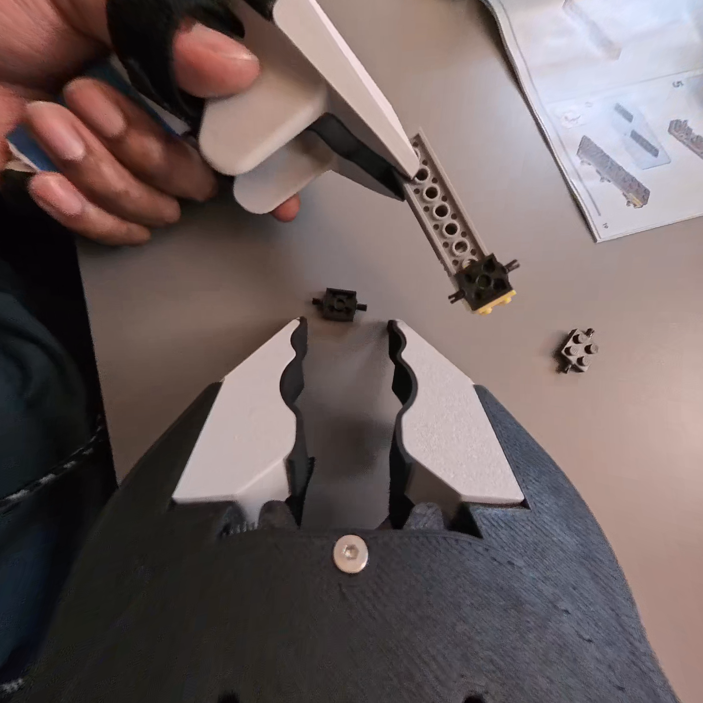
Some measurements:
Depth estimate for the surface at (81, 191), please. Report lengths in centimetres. 11.8 cm
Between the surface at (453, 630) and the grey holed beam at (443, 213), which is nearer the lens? the surface at (453, 630)
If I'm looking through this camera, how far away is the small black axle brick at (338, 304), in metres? 0.154 m
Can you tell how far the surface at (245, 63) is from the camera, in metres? 0.094 m
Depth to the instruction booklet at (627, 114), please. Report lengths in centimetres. 18.5 cm
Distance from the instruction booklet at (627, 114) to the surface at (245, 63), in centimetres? 23.3 cm
